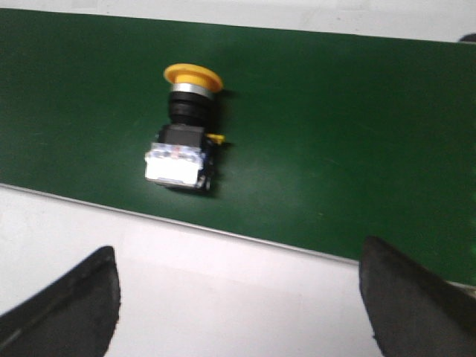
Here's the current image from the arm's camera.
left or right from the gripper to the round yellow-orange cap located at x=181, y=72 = left
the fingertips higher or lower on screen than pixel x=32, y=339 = higher
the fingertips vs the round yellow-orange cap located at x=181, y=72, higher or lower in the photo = lower
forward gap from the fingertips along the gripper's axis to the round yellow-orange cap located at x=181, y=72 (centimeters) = 13.3
